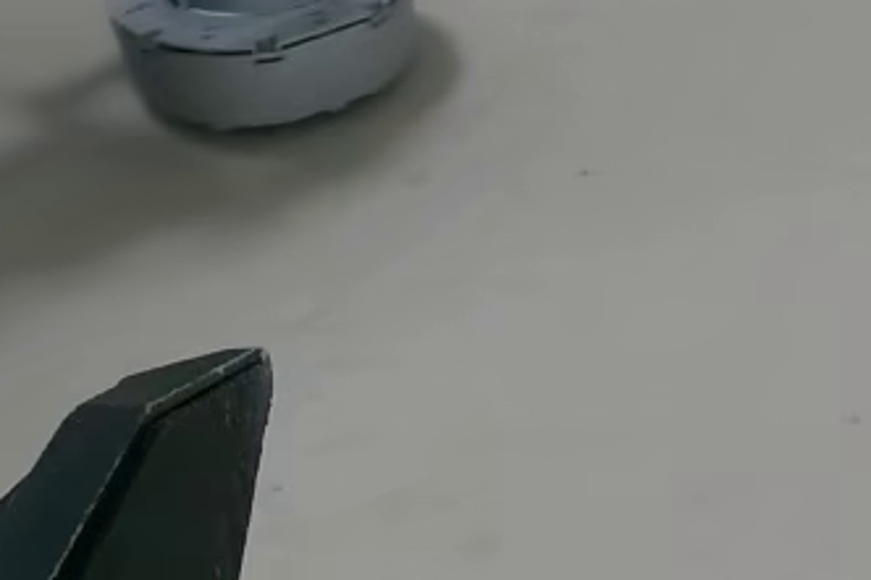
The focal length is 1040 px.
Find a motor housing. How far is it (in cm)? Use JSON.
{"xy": [266, 17], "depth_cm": 28.7}
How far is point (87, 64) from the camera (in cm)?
33.3
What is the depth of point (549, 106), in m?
0.303
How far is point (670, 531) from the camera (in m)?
0.194
